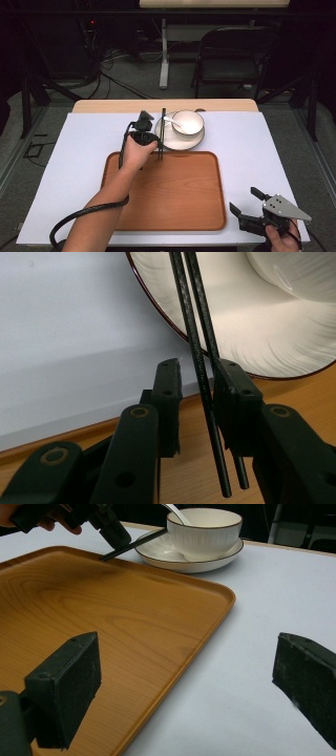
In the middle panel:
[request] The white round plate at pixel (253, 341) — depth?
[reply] Maybe 148mm.
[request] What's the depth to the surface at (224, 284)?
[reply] Roughly 148mm.
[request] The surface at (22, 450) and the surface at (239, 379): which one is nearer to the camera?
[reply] The surface at (239, 379) is the nearer one.
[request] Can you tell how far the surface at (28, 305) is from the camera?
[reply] The surface at (28, 305) sits about 122mm away.
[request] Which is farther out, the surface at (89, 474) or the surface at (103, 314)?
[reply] The surface at (103, 314) is farther.
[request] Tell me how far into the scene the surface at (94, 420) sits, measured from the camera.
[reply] Estimated at 125mm.
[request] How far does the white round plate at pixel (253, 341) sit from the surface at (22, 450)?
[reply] The distance is about 140mm.
